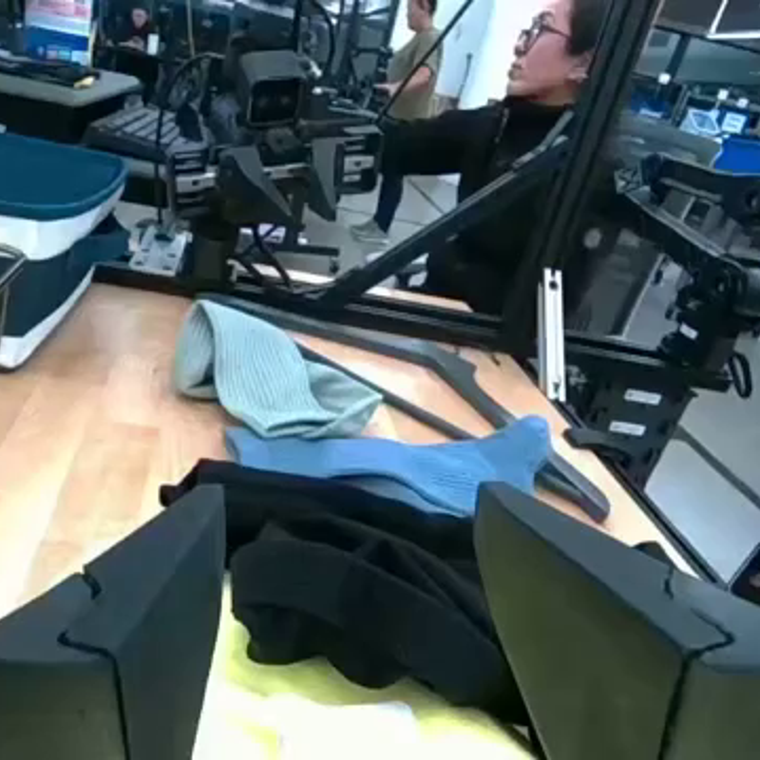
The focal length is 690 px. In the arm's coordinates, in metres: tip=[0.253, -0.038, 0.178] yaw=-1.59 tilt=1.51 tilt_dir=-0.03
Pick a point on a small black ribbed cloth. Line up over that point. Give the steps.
Small black ribbed cloth: at (353, 568)
Going straight down, the gripper lands: below the picture
Error right in the picture ≈ 0.027 m
Error up in the picture ≈ 0.082 m
Picture right, in the arm's axes = (cos(yaw), sin(yaw)) = (cos(-1.59), sin(-1.59)) = (-0.019, -1.000)
Picture up, in the arm's axes = (-sin(yaw), cos(yaw)) = (1.000, -0.019)
Move = error right × picture right + error up × picture up = 0.027 × (-0.019, -1.000) + 0.082 × (1.000, -0.019) = (0.081, -0.029) m
New position = tip + move = (0.253, -0.038) + (0.081, -0.029) = (0.334, -0.067) m
Distance to move = √(0.081² + (-0.029)²) = 0.086 m
Already lined up (within 0.02 m)? 0.086 ≥ 0.02, so no
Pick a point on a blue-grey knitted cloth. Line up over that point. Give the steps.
Blue-grey knitted cloth: at (288, 397)
Going straight down, the gripper lands: below the picture
Error right in the picture ≈ 0.023 m
Error up in the picture ≈ 0.378 m
Picture right, in the arm's axes = (cos(yaw), sin(yaw)) = (cos(-1.59), sin(-1.59)) = (-0.019, -1.000)
Picture up, in the arm's axes = (-sin(yaw), cos(yaw)) = (1.000, -0.019)
Move = error right × picture right + error up × picture up = 0.023 × (-0.019, -1.000) + 0.378 × (1.000, -0.019) = (0.378, -0.030) m
New position = tip + move = (0.253, -0.038) + (0.378, -0.030) = (0.631, -0.068) m
Distance to move = √(0.378² + (-0.030)²) = 0.379 m
Already lined up (within 0.02 m)? 0.379 ≥ 0.02, so no
